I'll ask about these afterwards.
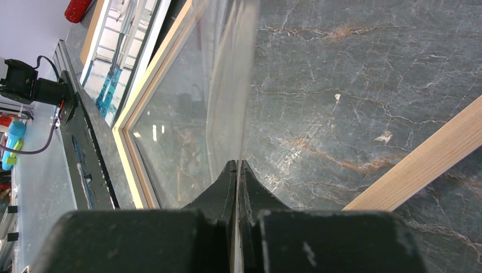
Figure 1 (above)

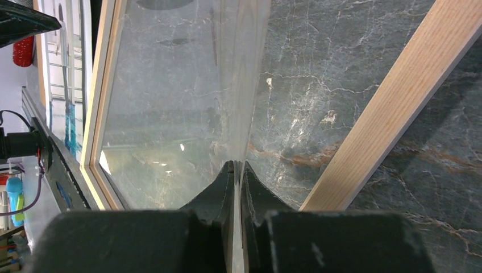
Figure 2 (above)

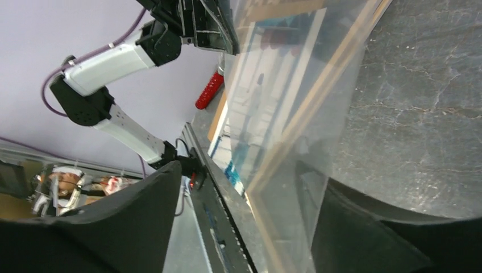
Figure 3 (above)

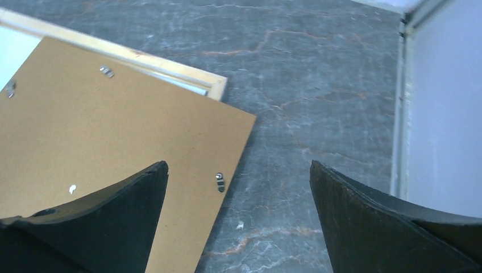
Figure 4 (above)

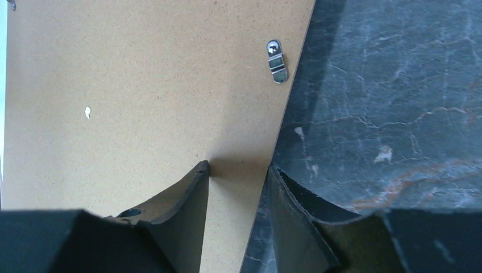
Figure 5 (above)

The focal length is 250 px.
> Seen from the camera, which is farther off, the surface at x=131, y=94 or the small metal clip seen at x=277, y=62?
Of the surface at x=131, y=94 and the small metal clip seen at x=277, y=62, the one sitting further away is the surface at x=131, y=94.
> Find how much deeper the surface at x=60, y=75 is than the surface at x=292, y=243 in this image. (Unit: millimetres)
The depth gap between the surface at x=292, y=243 and the farther surface at x=60, y=75 is 137 mm.
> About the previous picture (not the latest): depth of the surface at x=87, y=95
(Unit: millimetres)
From where the picture was taken, the surface at x=87, y=95 is about 315 mm away.
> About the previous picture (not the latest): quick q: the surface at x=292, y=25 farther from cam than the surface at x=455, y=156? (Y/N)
Y.
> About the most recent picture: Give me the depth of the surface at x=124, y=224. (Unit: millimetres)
In camera coordinates, the surface at x=124, y=224 has a depth of 43 mm.
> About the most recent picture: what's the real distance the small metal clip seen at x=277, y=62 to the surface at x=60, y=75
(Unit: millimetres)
The Euclidean distance from the small metal clip seen at x=277, y=62 to the surface at x=60, y=75 measures 187 mm.
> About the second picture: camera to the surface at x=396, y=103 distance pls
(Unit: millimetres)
Seen from the camera, the surface at x=396, y=103 lies at a depth of 111 mm.
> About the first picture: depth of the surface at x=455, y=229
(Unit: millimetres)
Relative to the camera, the surface at x=455, y=229 sits at a depth of 143 mm.
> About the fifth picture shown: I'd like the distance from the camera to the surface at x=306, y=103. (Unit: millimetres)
The image puts the surface at x=306, y=103 at a depth of 148 mm.
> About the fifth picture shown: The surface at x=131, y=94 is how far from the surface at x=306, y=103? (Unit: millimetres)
Taking depth into account, the surface at x=306, y=103 and the surface at x=131, y=94 are 126 mm apart.
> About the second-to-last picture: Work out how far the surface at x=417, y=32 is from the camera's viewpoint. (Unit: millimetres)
The surface at x=417, y=32 sits 401 mm from the camera.
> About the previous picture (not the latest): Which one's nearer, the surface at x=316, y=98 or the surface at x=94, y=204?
Checking the surface at x=316, y=98 against the surface at x=94, y=204, the one with less depth is the surface at x=94, y=204.
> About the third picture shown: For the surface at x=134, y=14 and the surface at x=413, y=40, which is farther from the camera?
Seen from the camera, of the surface at x=134, y=14 and the surface at x=413, y=40 the further one is the surface at x=134, y=14.
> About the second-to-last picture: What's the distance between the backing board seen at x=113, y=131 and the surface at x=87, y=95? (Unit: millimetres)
Between the backing board seen at x=113, y=131 and the surface at x=87, y=95, the distance is 63 mm.
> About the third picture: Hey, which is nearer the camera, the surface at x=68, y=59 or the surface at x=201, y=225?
Of the surface at x=68, y=59 and the surface at x=201, y=225, the shallower in depth is the surface at x=68, y=59.
